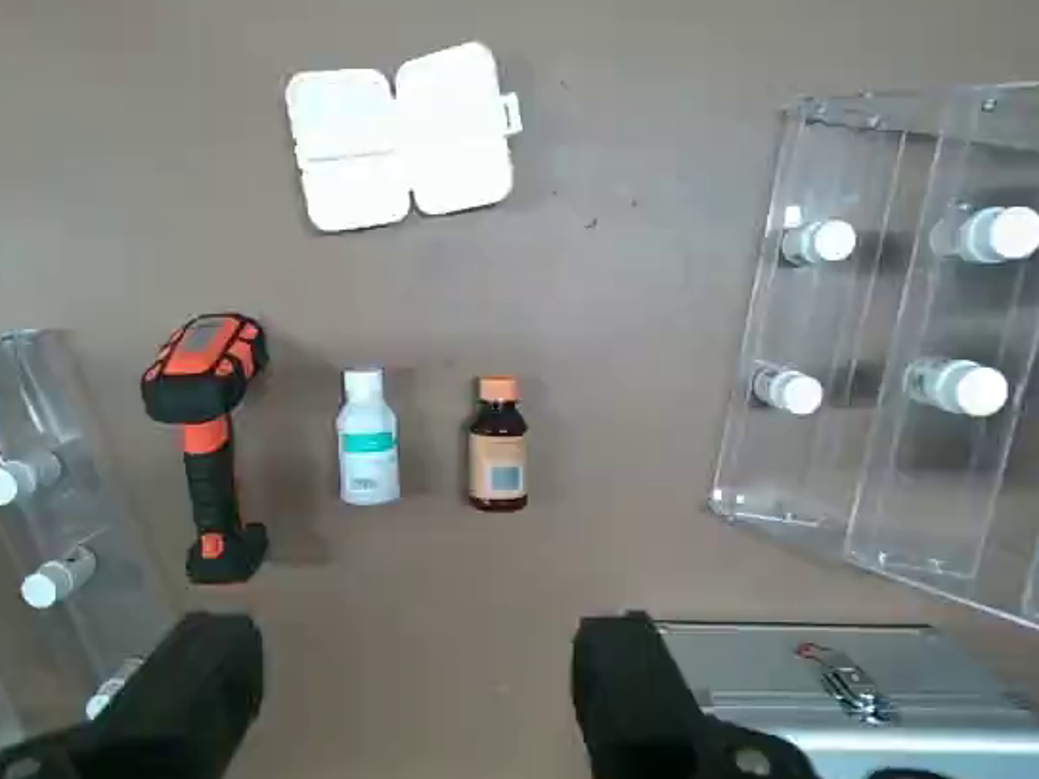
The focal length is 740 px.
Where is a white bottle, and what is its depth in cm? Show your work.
Location: (366, 420)
Edges: (365, 369), (370, 503)
Apparent span = √((370 − 365)² + (503 − 369)²) = 134 px
Real span ≈ 9.9 cm
Depth = focal length × real span ÷ apparent span = 740 × 9.9 ÷ 134 = 54.7 cm
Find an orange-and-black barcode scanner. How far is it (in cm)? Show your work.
Location: (203, 370)
Edges: (204, 316), (204, 582)
Apparent span = 582 − 316 = 266 px
Real span ≈ 19.5 cm
Depth = focal length × real span ÷ apparent span = 740 × 19.5 ÷ 266 = 54.2 cm
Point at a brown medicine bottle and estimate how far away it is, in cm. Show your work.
Location: (496, 427)
Edges: (498, 378), (498, 510)
Apparent span = 510 − 378 = 132 px
Real span ≈ 9.8 cm
Depth = focal length × real span ÷ apparent span = 740 × 9.8 ÷ 132 = 54.9 cm
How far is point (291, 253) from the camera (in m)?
0.567
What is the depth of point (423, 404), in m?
0.584
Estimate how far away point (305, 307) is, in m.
0.574
